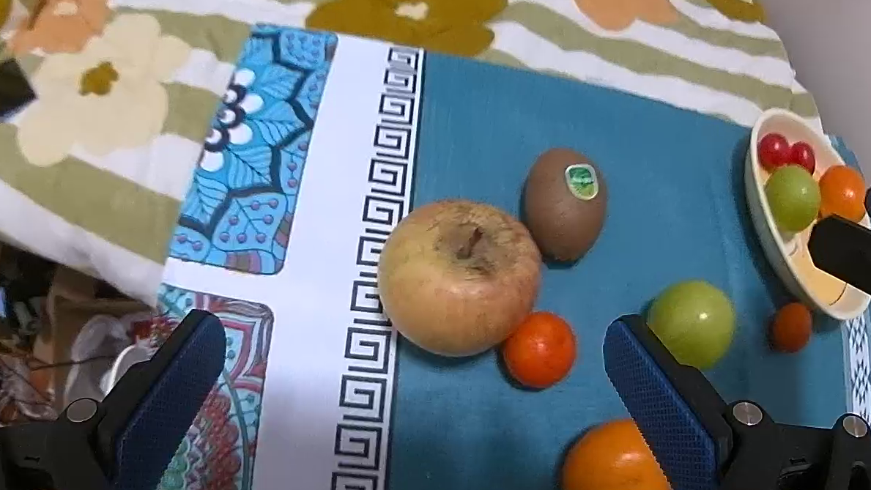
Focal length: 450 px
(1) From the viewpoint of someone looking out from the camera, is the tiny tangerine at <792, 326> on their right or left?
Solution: right
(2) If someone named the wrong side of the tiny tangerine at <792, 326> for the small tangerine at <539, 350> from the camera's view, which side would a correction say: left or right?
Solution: left
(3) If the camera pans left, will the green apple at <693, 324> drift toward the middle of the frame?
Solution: no
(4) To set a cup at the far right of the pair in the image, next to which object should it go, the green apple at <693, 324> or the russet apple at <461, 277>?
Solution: the green apple
